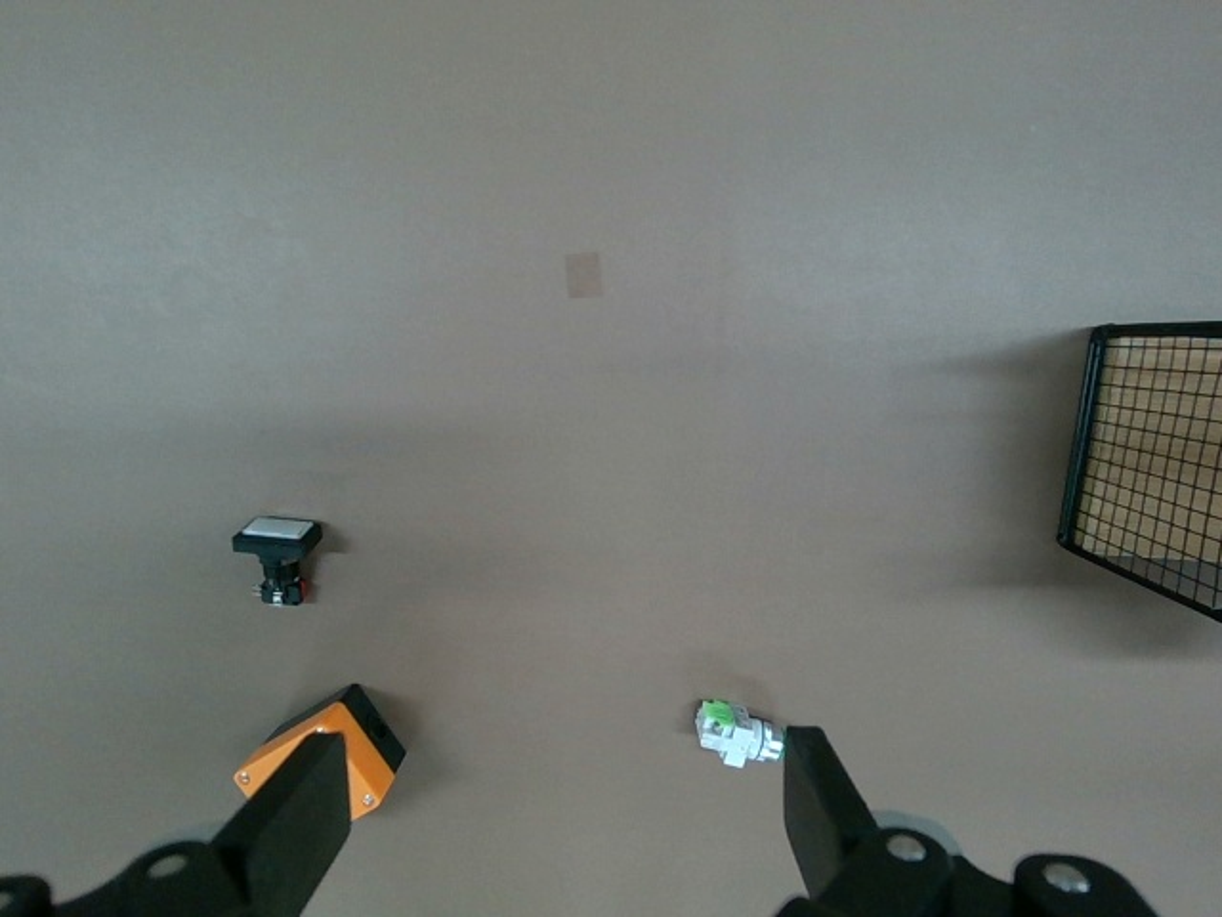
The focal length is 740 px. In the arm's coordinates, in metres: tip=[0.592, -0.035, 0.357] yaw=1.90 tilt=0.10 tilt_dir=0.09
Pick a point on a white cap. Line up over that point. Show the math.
White cap: at (281, 556)
Going straight down, the gripper lands at: (614, 461)
Offset right in the image ≈ -0.229 m
Offset up in the image ≈ -0.057 m
Image right, in the arm's axes = (cos(yaw), sin(yaw)) = (cos(1.90), sin(1.90)) = (-0.323, 0.946)
Image up, in the arm's axes = (-sin(yaw), cos(yaw)) = (-0.946, -0.323)
Move = offset right × image right + offset up × image up = -0.229 × (-0.323, 0.946) + (-0.057) × (-0.946, -0.323) = (0.128, -0.198) m
Goal = tip + move = (0.592, -0.035) + (0.128, -0.198) = (0.720, -0.233) m
Distance to move = √(0.128² + (-0.198)²) = 0.236 m
Lined up before moving (within 0.02 m)? 0.236 ≥ 0.02, so no
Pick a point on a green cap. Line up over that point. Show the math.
Green cap: at (720, 713)
Going straight down, the gripper lands at: (614, 461)
Offset right in the image ≈ 0.074 m
Offset up in the image ≈ -0.184 m
Image right, in the arm's axes = (cos(yaw), sin(yaw)) = (cos(1.90), sin(1.90)) = (-0.323, 0.946)
Image up, in the arm's axes = (-sin(yaw), cos(yaw)) = (-0.946, -0.323)
Move = offset right × image right + offset up × image up = 0.074 × (-0.323, 0.946) + (-0.184) × (-0.946, -0.323) = (0.150, 0.129) m
Goal = tip + move = (0.592, -0.035) + (0.150, 0.129) = (0.742, 0.094) m
Distance to move = √(0.150² + 0.129²) = 0.198 m
Lined up before moving (within 0.02 m)? 0.198 ≥ 0.02, so no
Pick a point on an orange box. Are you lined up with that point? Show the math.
Orange box: at (365, 768)
Going straight down, the gripper lands at: (614, 461)
Offset right in the image ≈ -0.175 m
Offset up in the image ≈ -0.203 m
Image right, in the arm's axes = (cos(yaw), sin(yaw)) = (cos(1.90), sin(1.90)) = (-0.323, 0.946)
Image up, in the arm's axes = (-sin(yaw), cos(yaw)) = (-0.946, -0.323)
Move = offset right × image right + offset up × image up = -0.175 × (-0.323, 0.946) + (-0.203) × (-0.946, -0.323) = (0.249, -0.100) m
Goal = tip + move = (0.592, -0.035) + (0.249, -0.100) = (0.841, -0.135) m
Distance to move = √(0.249² + (-0.100)²) = 0.268 m
Lined up (within 0.02 m)? 0.268 ≥ 0.02, so no
